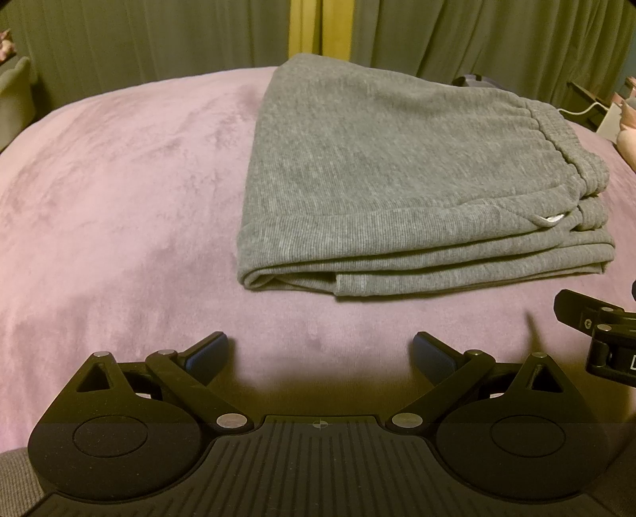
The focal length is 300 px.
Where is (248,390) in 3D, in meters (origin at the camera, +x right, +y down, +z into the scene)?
(-0.042, 0.071, 0.154)

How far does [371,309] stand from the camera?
186 mm

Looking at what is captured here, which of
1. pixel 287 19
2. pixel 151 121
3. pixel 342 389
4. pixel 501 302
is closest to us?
pixel 342 389

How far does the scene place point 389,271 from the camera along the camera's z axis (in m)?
0.175

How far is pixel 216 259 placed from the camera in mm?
194

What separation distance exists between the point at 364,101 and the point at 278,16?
988mm

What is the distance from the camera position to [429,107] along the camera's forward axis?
0.809ft

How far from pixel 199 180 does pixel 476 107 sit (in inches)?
11.31

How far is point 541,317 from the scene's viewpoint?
0.182 meters

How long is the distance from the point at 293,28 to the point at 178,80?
2.438 ft

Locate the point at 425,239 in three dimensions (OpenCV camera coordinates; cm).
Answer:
(5.7, -1.5, 15.7)

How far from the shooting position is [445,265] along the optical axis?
0.591ft

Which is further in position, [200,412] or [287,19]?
[287,19]

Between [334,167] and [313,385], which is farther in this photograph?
[334,167]

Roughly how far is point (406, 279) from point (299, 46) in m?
1.141

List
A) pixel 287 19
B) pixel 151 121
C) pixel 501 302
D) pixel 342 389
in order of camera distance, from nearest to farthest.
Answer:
pixel 342 389, pixel 501 302, pixel 151 121, pixel 287 19

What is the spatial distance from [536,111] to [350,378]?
1.088ft

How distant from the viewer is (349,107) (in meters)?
0.236

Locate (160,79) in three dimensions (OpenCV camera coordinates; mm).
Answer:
(-709, -820, 945)

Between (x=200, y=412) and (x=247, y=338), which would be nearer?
(x=200, y=412)

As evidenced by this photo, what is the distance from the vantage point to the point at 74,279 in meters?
0.176

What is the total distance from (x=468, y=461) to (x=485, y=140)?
0.903ft

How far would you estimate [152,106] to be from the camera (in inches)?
12.98
